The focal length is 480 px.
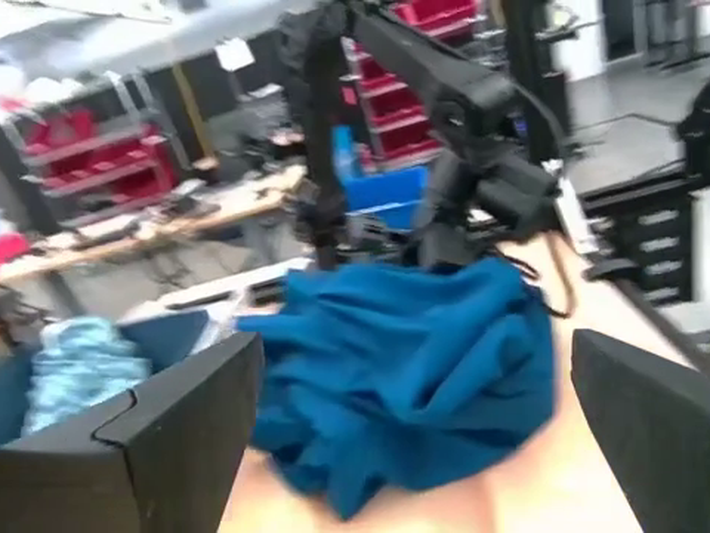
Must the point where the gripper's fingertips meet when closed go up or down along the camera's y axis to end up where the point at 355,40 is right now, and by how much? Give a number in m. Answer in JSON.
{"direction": "up", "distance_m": 0.262}

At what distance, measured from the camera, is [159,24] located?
456.4 centimetres

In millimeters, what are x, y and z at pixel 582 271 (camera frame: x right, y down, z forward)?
(286, 7, 589)

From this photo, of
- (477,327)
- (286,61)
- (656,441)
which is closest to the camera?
(656,441)

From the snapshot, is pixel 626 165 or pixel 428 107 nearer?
pixel 428 107

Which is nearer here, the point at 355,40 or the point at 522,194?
the point at 522,194

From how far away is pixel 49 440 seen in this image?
60 millimetres

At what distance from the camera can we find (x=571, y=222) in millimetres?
656

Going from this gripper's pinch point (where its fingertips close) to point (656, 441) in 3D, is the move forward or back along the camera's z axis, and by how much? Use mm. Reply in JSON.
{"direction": "back", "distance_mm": 32}

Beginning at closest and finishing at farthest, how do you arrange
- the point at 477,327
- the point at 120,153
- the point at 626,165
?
the point at 477,327, the point at 626,165, the point at 120,153

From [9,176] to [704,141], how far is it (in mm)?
5536

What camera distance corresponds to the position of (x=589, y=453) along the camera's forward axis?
13.77 inches

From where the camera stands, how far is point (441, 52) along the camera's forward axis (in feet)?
1.542

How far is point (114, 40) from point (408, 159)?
2.983 metres

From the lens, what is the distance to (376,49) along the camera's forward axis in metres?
0.493

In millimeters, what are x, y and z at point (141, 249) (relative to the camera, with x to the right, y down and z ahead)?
(-902, -71, 2068)

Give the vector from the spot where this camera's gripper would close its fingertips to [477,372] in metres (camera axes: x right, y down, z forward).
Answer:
(0.067, 0.051, 0.211)

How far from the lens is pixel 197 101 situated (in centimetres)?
470.8

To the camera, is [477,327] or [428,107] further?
[428,107]

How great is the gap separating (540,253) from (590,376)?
2.021 ft

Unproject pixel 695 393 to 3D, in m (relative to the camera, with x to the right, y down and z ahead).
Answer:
(0.052, 0.019, 0.070)

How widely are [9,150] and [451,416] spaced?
18.033 feet

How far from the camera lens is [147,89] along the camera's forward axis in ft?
14.760

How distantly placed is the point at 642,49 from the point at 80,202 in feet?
19.628

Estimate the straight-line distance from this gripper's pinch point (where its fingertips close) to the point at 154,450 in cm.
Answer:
6.1

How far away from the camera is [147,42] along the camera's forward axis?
461.2cm

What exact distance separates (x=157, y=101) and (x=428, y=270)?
188.71 inches
